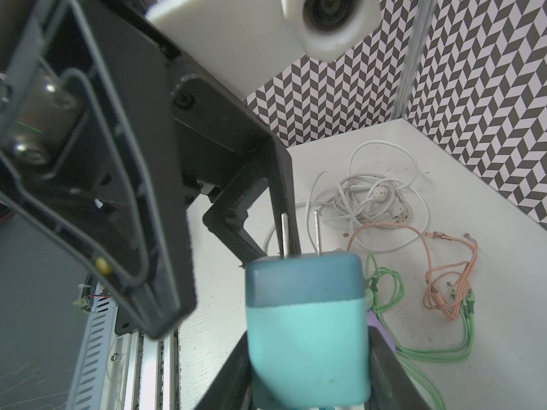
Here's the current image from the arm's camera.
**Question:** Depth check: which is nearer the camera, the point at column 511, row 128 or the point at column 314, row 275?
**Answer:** point at column 314, row 275

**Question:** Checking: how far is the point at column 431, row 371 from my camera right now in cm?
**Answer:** 27.9

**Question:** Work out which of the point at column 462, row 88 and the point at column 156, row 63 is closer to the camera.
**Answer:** point at column 156, row 63

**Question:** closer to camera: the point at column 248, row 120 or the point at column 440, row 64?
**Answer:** point at column 248, row 120

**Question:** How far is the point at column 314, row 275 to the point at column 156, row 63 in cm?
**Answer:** 7.5

